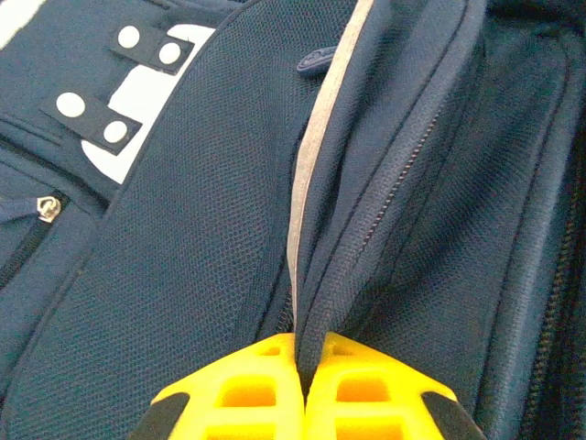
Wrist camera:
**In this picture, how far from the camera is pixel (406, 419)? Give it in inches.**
2.2 inches

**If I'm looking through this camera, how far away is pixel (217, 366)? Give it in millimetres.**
73 millimetres

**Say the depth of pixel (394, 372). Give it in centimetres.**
6.9 centimetres

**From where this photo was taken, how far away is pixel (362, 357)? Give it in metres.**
0.077 metres

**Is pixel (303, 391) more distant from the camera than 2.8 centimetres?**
Yes

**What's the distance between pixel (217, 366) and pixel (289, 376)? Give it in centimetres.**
1.5 centimetres

